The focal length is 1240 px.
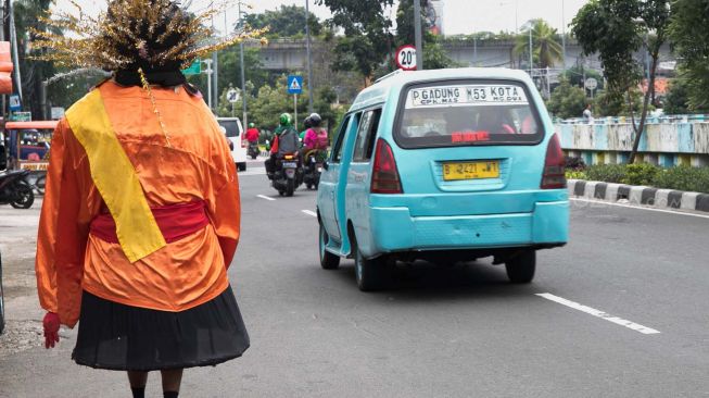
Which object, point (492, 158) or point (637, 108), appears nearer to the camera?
point (492, 158)

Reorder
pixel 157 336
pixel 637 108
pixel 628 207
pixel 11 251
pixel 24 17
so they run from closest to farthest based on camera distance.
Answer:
1. pixel 157 336
2. pixel 11 251
3. pixel 628 207
4. pixel 637 108
5. pixel 24 17

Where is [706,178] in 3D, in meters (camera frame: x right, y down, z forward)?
(5.01, -0.29, 17.69)

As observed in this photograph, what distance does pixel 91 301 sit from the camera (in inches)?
170

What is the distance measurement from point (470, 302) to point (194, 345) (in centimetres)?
470

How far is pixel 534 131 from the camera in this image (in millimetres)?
9039

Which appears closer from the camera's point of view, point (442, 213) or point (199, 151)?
point (199, 151)

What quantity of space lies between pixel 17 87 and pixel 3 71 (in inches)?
1149

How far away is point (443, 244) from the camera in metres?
8.71

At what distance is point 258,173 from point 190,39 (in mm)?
33092

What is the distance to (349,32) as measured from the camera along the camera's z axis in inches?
1575

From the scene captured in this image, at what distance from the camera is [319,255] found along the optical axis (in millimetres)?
12383

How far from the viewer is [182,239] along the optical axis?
14.0 feet

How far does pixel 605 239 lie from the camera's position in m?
13.0

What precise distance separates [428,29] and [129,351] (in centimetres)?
3906

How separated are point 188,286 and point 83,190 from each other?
50 centimetres

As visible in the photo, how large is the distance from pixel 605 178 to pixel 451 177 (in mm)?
13436

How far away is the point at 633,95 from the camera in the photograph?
35500 millimetres

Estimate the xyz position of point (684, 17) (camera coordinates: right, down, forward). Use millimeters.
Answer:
(4836, -2649, 18203)

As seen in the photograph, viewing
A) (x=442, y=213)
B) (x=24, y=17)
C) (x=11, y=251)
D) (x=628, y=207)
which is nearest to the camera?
(x=442, y=213)

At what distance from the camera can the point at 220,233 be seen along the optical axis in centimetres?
450

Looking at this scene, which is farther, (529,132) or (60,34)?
(529,132)

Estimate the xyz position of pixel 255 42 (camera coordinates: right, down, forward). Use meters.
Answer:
(-0.38, -0.61, 4.84)
